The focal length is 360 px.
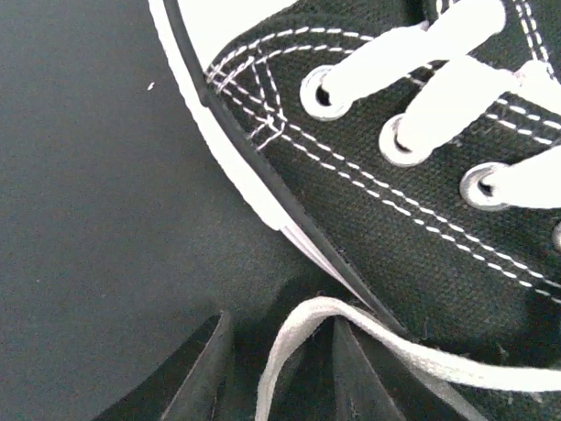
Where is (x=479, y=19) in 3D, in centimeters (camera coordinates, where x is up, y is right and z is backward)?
(3.7, 3.9, -7.0)

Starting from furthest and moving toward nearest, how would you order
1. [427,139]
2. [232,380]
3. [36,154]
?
[36,154], [232,380], [427,139]

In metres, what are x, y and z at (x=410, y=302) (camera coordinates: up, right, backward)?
(-0.018, 0.025, -0.070)

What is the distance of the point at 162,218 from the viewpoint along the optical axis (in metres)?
0.10

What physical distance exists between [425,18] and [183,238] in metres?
0.08

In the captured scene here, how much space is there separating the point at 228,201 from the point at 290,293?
1.24 inches

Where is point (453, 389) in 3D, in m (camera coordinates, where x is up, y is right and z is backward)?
(-0.035, 0.034, -0.070)

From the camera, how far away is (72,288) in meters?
0.10

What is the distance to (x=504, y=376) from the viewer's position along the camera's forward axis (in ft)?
0.21

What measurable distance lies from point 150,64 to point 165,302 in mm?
72

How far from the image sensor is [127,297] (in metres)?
0.10

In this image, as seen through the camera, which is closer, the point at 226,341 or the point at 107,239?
the point at 226,341

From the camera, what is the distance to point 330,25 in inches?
2.54

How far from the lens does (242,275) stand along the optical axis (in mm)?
101

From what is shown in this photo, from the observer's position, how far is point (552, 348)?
0.07 m

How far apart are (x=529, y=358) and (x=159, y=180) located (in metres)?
0.10

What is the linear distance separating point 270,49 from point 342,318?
0.199 feet

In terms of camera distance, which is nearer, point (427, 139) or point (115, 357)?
point (427, 139)

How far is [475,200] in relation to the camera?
0.06m

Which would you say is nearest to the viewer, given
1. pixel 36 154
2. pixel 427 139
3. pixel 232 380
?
pixel 427 139

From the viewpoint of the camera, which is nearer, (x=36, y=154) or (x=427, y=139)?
(x=427, y=139)

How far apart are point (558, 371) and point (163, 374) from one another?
0.229ft

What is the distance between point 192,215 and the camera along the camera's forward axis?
0.340 ft
